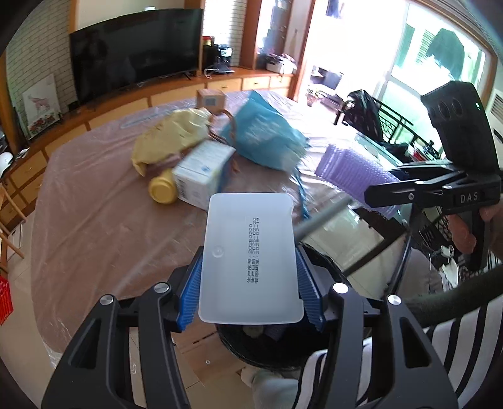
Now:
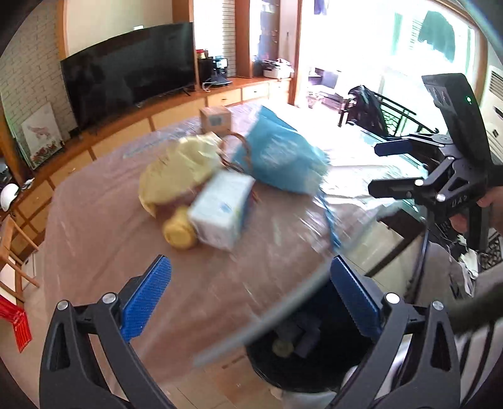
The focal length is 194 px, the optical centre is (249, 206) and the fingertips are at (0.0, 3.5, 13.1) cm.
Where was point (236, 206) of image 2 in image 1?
[215, 169]
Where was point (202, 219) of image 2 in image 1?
[184, 176]
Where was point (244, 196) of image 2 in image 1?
[224, 161]
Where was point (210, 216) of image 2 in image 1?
[192, 174]
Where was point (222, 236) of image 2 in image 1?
[199, 192]
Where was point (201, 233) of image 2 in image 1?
[182, 190]
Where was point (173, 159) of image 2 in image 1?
[166, 126]
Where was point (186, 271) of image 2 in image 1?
[164, 224]
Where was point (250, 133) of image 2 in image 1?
[238, 113]
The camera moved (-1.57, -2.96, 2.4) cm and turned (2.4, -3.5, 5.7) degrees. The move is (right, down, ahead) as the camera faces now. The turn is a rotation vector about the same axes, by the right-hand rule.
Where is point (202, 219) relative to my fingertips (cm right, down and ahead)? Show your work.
Match in image 1: (184, 176)
Lens distortion: small
Without the rotation = (184, 176) rotated by (-2.4, 3.5, -5.7) degrees = (195, 191)
Shift in y = 191 - 219 = -28 px
Pixels from centre = 191 - 206 = -15 px
Depth = (focal length * move down - pixels from centre * move ahead) / shift = (194 * (-2.96) - (-15) * 2.4) / (-28) = (-574.24 - (-36)) / (-28) = -538.24 / (-28) = 19.2 cm
Right of the camera = (x - centre x) * depth / focal length = (202 - 249) * 19.2 / 194 = -4.7 cm
Down from the camera = (y - centre y) * depth / focal length = (219 - 206) * 19.2 / 194 = 1.3 cm
Offset = (right, down, depth) - fingertips = (-4.7, 1.3, 19.2) - (0.0, 3.5, 13.1) = (-4.7, -2.2, 6.1) cm
Would the fingertips close on that exact spot? no
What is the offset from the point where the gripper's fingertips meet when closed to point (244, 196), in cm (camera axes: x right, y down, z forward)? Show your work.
Match in image 1: (224, 161)
Lens distortion: small
Without the rotation = (224, 161) rotated by (-2.4, 3.5, -5.7) degrees = (232, 172)
Shift in y = 172 - 196 = -24 px
Pixels from centre = 172 - 206 = -34 px
Depth = (focal length * move down - pixels from centre * move ahead) / shift = (194 * (-2.96) - (-34) * 2.4) / (-24) = (-574.24 - (-81.6)) / (-24) = -492.64 / (-24) = 20.5 cm
Right of the camera = (x - centre x) * depth / focal length = (244 - 249) * 20.5 / 194 = -0.5 cm
Down from the camera = (y - centre y) * depth / focal length = (196 - 206) * 20.5 / 194 = -1.1 cm
Offset = (right, down, depth) - fingertips = (-0.5, -1.1, 20.5) - (0.0, 3.5, 13.1) = (-0.5, -4.6, 7.4) cm
Would the fingertips close on that exact spot? no
